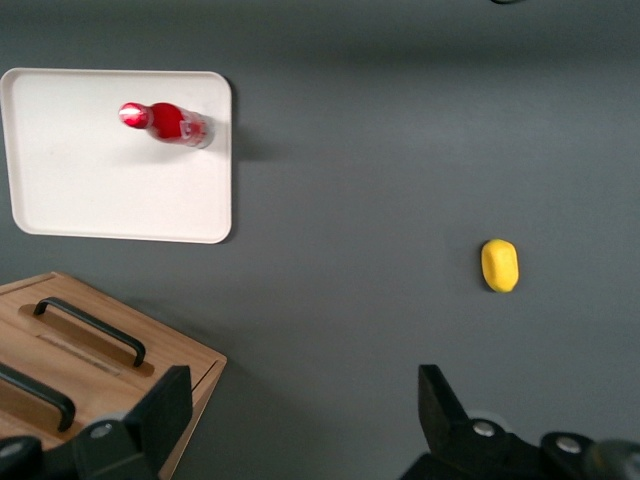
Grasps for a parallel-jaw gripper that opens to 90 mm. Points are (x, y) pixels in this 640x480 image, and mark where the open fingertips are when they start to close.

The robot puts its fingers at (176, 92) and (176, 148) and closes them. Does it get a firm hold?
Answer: No

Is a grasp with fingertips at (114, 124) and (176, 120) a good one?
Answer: Yes

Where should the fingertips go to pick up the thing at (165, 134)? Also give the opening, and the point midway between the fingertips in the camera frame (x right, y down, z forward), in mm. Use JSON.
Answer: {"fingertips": [[148, 92], [158, 144]], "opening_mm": 63, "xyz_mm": [-208, -148, 465]}

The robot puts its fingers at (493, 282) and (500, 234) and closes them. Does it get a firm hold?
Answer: No

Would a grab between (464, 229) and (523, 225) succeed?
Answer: No

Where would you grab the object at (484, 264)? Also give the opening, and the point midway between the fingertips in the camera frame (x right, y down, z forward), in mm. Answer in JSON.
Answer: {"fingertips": [[492, 292], [503, 236]], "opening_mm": 89, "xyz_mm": [267, 37, 592]}

